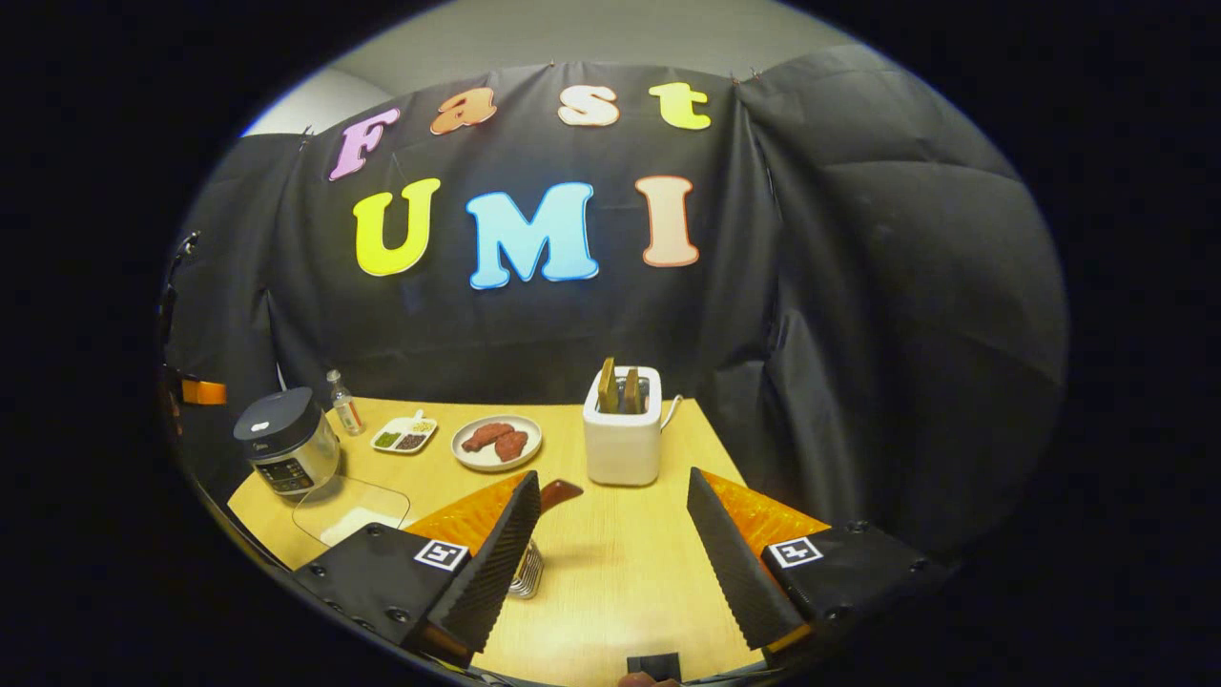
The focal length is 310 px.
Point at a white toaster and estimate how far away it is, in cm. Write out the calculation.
Position in the image: (624, 425)
Endpoints: (584, 426), (660, 426)
Apparent size = 660 - 584 = 76 px
True size ~ 11.5 cm
Depth = focal length * true size / apparent size = 310 * 11.5 / 76 = 46.9 cm
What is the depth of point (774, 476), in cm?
77.0
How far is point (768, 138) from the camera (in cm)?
67.9
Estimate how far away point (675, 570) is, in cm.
28.7
